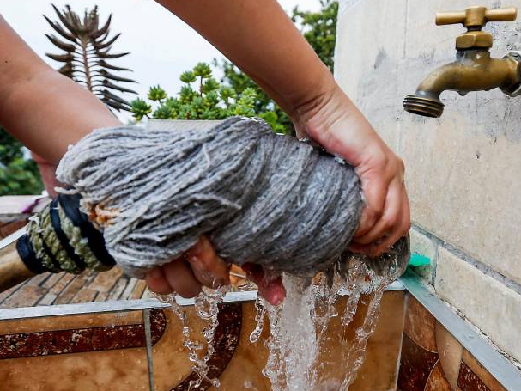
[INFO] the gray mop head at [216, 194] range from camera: 22 in
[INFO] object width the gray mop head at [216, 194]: 5 in
